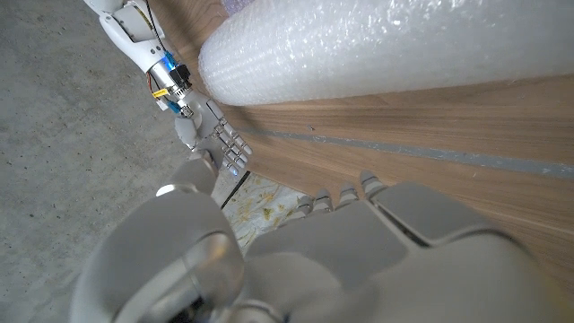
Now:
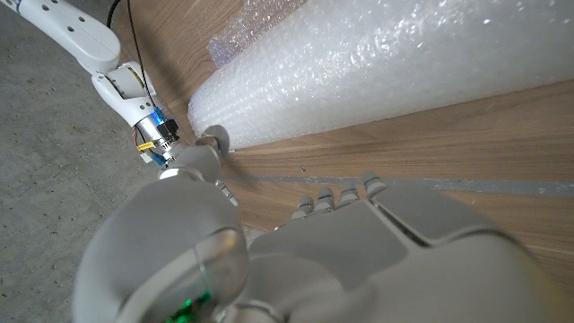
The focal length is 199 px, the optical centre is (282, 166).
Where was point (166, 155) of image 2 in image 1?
[180, 103]
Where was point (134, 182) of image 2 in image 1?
[152, 128]
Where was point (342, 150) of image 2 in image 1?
[352, 113]
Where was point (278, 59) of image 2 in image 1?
[287, 20]
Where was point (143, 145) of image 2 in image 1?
[158, 92]
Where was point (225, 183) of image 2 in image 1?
[238, 133]
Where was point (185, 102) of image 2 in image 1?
[195, 49]
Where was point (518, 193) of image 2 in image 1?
[520, 171]
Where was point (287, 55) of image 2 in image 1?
[297, 16]
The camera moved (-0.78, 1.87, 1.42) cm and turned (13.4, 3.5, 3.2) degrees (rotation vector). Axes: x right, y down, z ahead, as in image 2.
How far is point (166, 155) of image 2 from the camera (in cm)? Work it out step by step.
In image 1: (180, 103)
Lens distortion: small
With the camera's turn undone = (180, 103) rotated by (-13.4, -3.5, -3.2) degrees = (167, 156)
Disparity in x = 167 - 166 = 1 px, too small to triangulate
Depth by eye ≈ 43.1 cm
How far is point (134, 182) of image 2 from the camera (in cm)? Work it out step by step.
In image 1: (152, 128)
Lens distortion: small
With the camera's turn undone = (152, 128) rotated by (-13.4, -3.5, -3.2) degrees = (135, 182)
Disparity in x = 135 - 134 = 1 px, too small to triangulate
Depth by eye ≈ 73.5 cm
